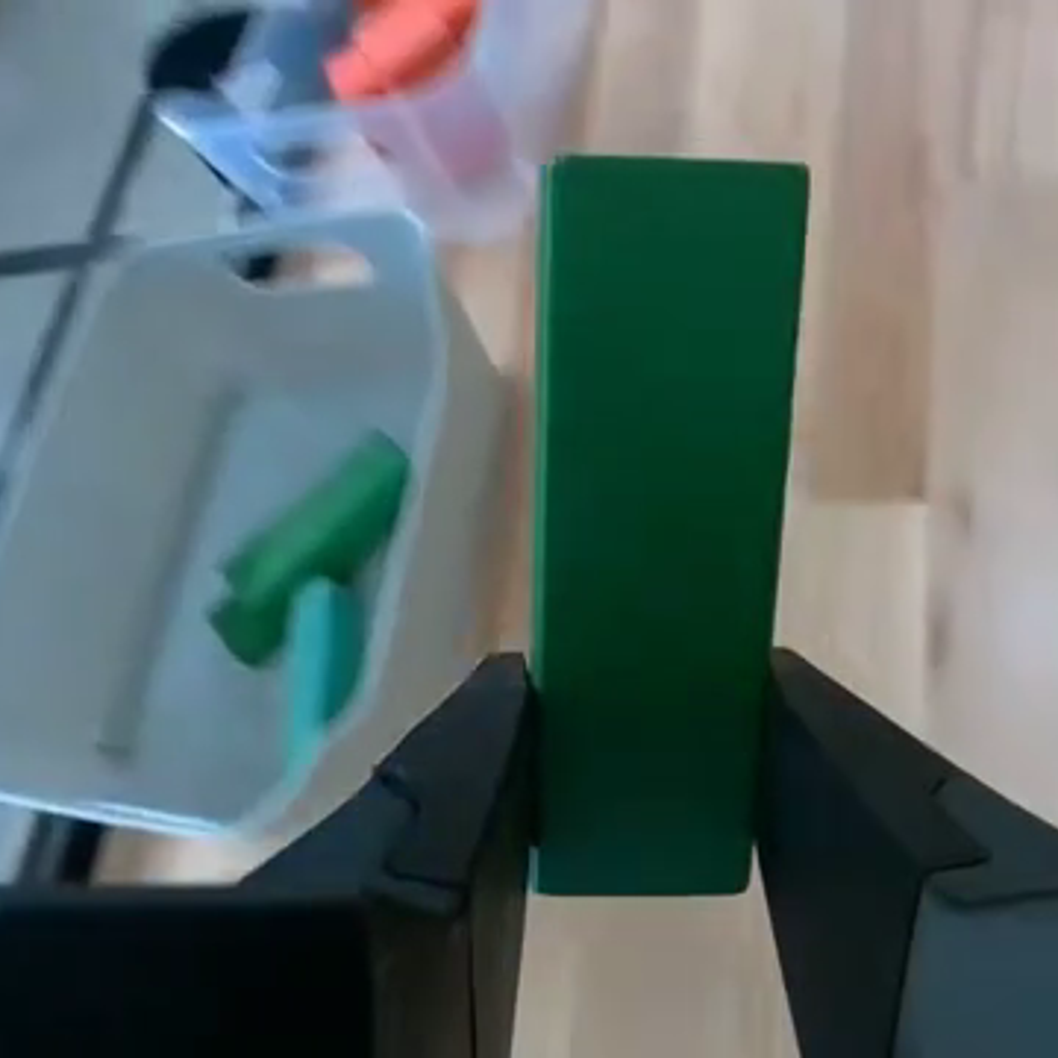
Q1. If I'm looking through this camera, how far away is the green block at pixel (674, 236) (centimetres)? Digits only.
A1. 8.4

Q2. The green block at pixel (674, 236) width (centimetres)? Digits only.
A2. 2.3

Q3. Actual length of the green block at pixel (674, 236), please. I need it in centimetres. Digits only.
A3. 7.1

